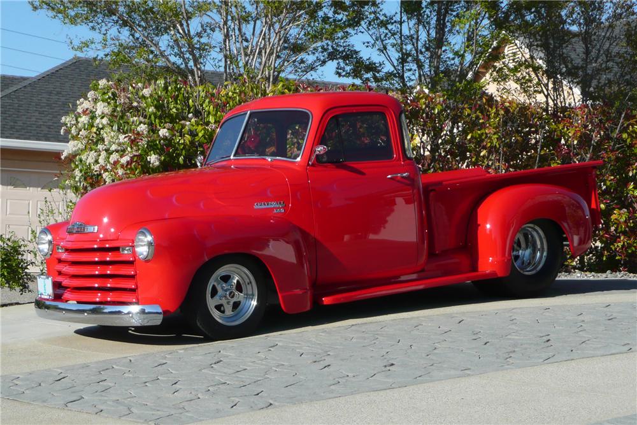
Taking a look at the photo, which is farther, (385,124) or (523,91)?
(523,91)

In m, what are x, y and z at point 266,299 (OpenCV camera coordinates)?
(-0.46, 0.77, 7.11)

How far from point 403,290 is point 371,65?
1438 centimetres

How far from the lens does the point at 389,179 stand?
7.81 m

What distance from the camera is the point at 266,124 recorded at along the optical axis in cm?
787

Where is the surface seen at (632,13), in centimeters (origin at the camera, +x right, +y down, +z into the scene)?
(699, -443, 1794)

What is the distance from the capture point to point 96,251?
675 centimetres

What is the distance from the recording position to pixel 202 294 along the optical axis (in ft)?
21.7

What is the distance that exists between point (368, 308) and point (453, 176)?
5.94 ft

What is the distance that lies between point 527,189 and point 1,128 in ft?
46.4

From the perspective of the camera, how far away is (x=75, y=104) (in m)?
20.8

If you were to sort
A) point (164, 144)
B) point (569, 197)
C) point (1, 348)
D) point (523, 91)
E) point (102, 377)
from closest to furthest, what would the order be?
point (102, 377) < point (1, 348) < point (569, 197) < point (164, 144) < point (523, 91)

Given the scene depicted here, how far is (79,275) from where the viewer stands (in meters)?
6.88

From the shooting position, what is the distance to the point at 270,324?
763 centimetres

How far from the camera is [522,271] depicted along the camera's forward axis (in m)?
8.77

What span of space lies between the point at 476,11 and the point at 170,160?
1100 cm

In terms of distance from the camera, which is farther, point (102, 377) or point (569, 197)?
point (569, 197)

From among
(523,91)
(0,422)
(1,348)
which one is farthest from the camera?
(523,91)

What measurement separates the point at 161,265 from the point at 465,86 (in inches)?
500

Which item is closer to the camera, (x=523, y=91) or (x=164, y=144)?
(x=164, y=144)

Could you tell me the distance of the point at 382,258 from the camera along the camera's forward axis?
775 centimetres

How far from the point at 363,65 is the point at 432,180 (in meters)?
13.0

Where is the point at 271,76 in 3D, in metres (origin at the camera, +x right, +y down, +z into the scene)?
(-1.22, -3.50, 20.77)
